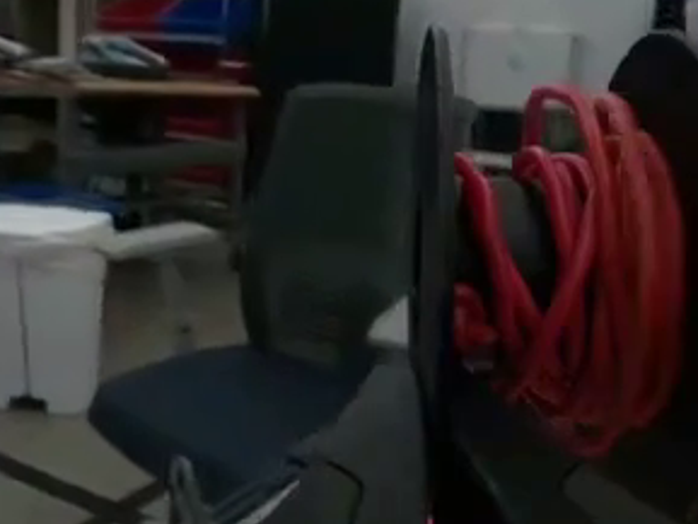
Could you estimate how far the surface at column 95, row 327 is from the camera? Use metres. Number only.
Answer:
2.43
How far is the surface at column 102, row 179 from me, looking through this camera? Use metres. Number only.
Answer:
3.72
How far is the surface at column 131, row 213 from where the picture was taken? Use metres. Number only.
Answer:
3.63
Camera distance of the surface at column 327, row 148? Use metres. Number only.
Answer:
1.56
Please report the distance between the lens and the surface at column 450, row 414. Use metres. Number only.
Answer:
0.09
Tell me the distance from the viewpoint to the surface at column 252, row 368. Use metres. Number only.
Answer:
1.55
